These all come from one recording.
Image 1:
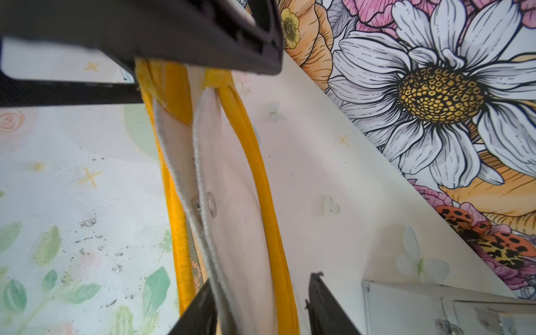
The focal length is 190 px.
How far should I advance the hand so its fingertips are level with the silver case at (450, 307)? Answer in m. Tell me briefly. 0.042 m from the fingertips.
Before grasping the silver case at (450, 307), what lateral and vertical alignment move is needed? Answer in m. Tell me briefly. Shift 0.171 m right and 0.090 m down.
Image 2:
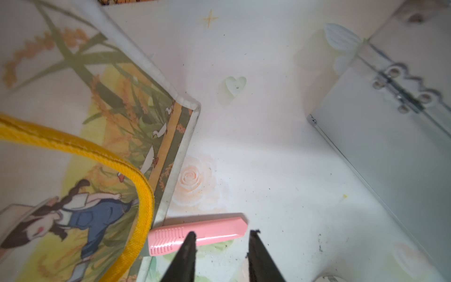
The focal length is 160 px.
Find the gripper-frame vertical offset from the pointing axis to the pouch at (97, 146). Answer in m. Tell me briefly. Go 0.031 m up.
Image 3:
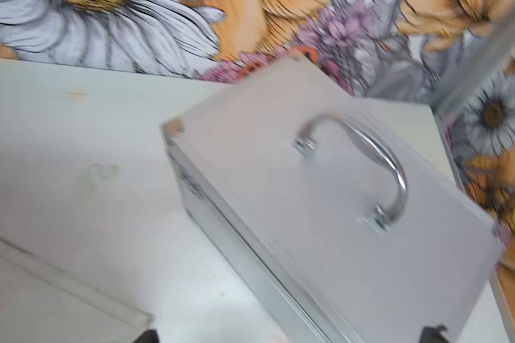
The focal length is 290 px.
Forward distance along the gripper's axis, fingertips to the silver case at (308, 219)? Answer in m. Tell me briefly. About 0.118 m, forward only.
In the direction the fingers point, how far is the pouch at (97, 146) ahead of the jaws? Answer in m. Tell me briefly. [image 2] About 0.051 m along the axis.
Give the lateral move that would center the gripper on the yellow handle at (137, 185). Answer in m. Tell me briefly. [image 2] Roughly 0.087 m left for the yellow handle at (137, 185).
